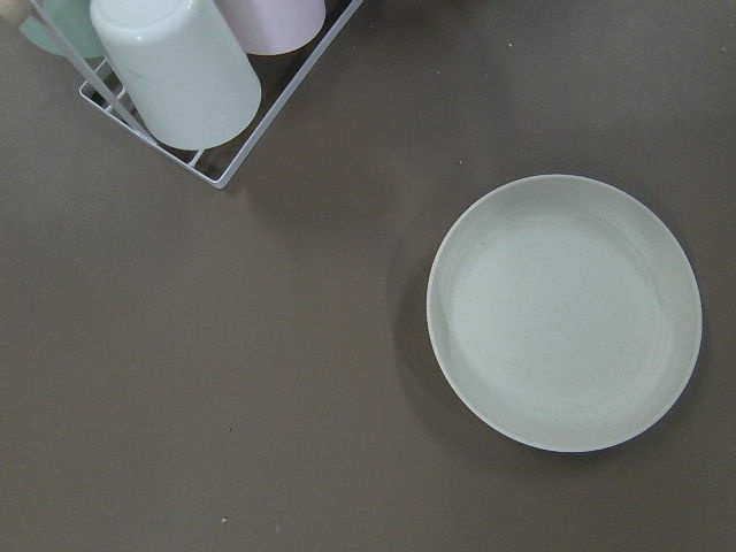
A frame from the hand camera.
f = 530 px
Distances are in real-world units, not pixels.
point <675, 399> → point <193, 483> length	0.348 m.
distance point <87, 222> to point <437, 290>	0.271 m.
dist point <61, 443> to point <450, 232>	0.319 m.
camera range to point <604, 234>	0.419 m.
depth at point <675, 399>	0.380 m.
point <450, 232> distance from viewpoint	0.393 m.
